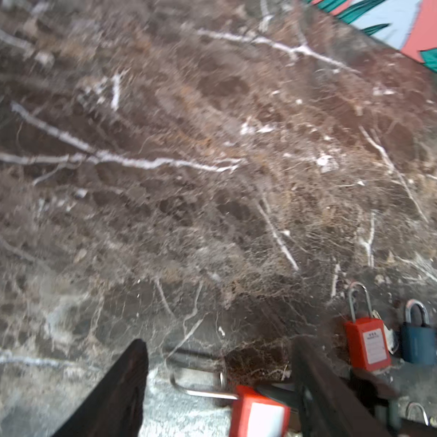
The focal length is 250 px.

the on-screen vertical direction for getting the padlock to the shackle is up
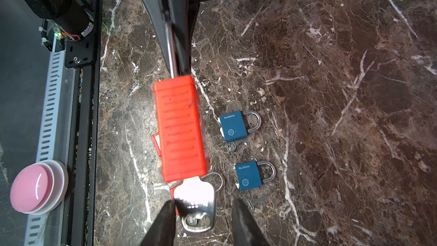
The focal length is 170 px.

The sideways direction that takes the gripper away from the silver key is left.
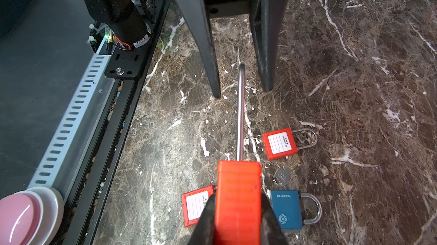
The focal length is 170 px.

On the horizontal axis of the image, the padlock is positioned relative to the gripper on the right.
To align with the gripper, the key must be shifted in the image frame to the left.
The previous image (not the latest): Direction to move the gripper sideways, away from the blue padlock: left.
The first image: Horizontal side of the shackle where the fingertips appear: left
